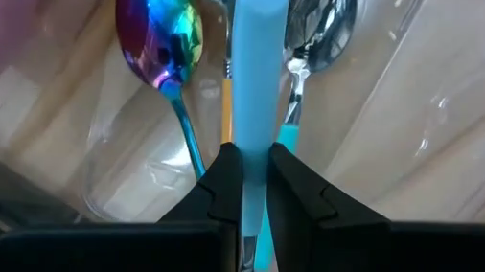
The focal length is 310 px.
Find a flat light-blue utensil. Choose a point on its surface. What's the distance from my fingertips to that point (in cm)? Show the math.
Where the fingertips would meet: pixel (253, 156), depth: about 11.0 cm
Flat light-blue utensil: pixel (259, 43), depth: about 8.4 cm
Forward = object depth - fingertip depth = 8.4 - 11.0 = -2.6 cm
Right of the fingertips: about -0.1 cm
Down from the fingertips: about -3.5 cm
Total distance = sqrt(forward^2 + right^2 + down^2) = sqrt((-2.6)^2 + (-0.1)^2 + (-3.5)^2) = 4.4 cm
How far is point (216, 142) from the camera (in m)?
0.192
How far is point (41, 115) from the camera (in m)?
0.192
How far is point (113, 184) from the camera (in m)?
0.209
